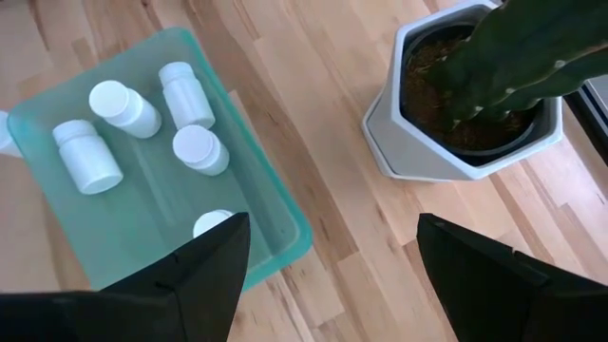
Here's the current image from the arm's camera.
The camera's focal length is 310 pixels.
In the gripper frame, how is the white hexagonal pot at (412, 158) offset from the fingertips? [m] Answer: 0.077 metres to the right, 0.027 metres down and 0.158 metres forward
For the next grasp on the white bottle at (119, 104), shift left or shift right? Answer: Left
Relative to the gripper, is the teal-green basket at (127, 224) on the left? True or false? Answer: True
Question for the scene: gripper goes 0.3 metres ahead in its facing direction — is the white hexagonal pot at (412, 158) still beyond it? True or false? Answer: False
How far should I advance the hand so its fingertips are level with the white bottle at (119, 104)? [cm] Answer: Around 18.9 centimetres
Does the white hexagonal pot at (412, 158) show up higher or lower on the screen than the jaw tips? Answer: Higher
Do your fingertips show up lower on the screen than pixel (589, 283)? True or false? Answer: False
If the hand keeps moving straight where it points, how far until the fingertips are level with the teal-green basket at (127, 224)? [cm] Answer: Around 19.5 centimetres
